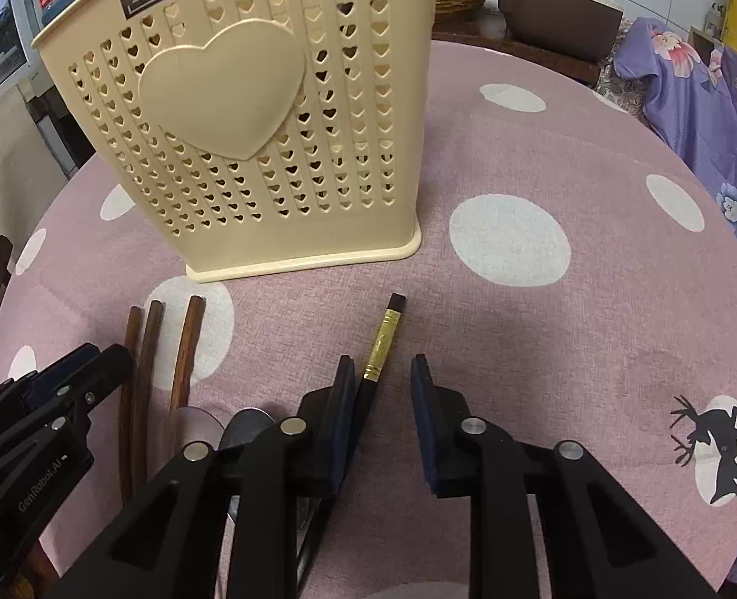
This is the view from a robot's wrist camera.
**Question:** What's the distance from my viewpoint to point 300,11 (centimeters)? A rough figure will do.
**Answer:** 6 centimeters

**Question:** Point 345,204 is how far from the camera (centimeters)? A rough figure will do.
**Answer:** 13 centimeters

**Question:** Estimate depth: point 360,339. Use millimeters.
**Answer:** 141 millimeters

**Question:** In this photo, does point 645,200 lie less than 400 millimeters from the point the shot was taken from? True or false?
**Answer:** true

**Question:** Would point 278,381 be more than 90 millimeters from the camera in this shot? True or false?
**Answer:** true

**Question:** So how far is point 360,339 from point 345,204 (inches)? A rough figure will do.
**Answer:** 2 inches

